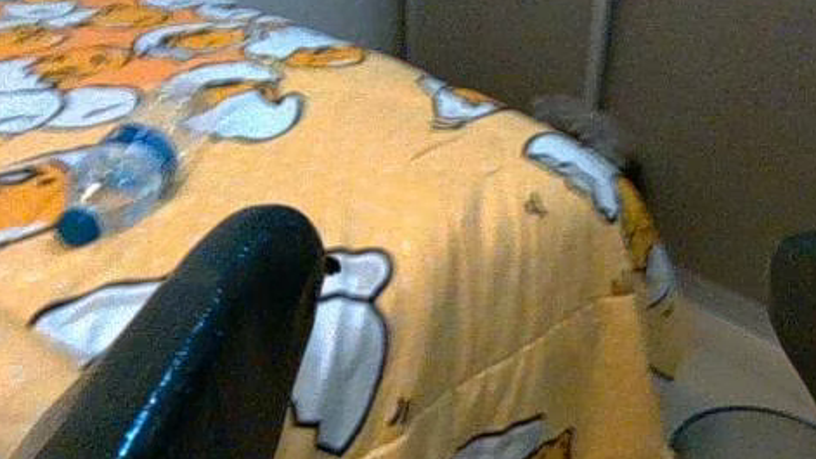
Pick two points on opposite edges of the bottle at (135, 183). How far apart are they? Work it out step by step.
Real size: about 6.5 cm
Opposite edges: (100, 144), (155, 206)
Apparent size = sqrt((155 - 100)^2 + (206 - 144)^2) = 83 px
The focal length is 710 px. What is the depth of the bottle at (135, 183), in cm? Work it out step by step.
Distance = focal length * real size / apparent size = 710 * 6.5 / 83 = 55.6 cm
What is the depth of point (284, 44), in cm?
96.0
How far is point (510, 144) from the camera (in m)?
0.707
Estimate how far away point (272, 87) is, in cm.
79.5
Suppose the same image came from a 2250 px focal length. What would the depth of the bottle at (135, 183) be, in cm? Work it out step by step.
Distance = focal length * real size / apparent size = 2250 * 6.5 / 83 = 176.2 cm
